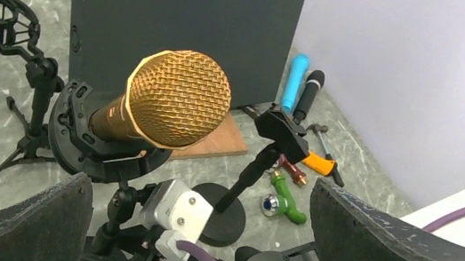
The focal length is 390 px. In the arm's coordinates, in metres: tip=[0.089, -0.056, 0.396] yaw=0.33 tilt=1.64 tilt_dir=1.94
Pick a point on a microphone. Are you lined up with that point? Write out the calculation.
Microphone: pixel (172, 107)
Going straight down, the gripper lands: below the image
Error right in the image ≈ -0.005 m
Error up in the image ≈ 0.078 m
Image right, in the arm's axes = (cos(yaw), sin(yaw)) = (cos(0.33), sin(0.33)) = (0.946, 0.324)
Image up, in the arm's axes = (-sin(yaw), cos(yaw)) = (-0.324, 0.946)
Move = error right * image right + error up * image up = -0.005 * (0.946, 0.324) + 0.078 * (-0.324, 0.946) = (-0.030, 0.072) m
Target = tip + move = (0.089, -0.056) + (-0.030, 0.072) = (0.059, 0.016) m
Distance to move = sqrt((-0.030)^2 + 0.072^2) = 0.078 m
Lined up (within 0.02 m)? 0.078 >= 0.02, so no
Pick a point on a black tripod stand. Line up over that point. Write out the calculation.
Black tripod stand: pixel (6, 21)
Going straight down, the gripper lands: below the image
Error right in the image ≈ -0.160 m
Error up in the image ≈ 0.283 m
Image right, in the arm's axes = (cos(yaw), sin(yaw)) = (cos(0.33), sin(0.33)) = (0.946, 0.324)
Image up, in the arm's axes = (-sin(yaw), cos(yaw)) = (-0.324, 0.946)
Move = error right * image right + error up * image up = -0.160 * (0.946, 0.324) + 0.283 * (-0.324, 0.946) = (-0.243, 0.216) m
Target = tip + move = (0.089, -0.056) + (-0.243, 0.216) = (-0.154, 0.160) m
Distance to move = sqrt((-0.243)^2 + 0.216^2) = 0.325 m
Already lined up (within 0.02 m)? 0.325 >= 0.02, so no
